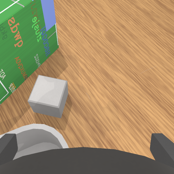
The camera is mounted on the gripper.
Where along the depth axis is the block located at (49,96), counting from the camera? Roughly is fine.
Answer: 18 cm or so.
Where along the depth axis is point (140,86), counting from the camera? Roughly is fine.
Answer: 24 cm or so.
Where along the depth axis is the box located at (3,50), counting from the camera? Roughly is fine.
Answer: 17 cm or so.
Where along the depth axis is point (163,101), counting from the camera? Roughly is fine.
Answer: 23 cm or so.
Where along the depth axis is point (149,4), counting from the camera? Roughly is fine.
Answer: 33 cm or so.
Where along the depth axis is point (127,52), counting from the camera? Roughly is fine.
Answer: 27 cm or so.
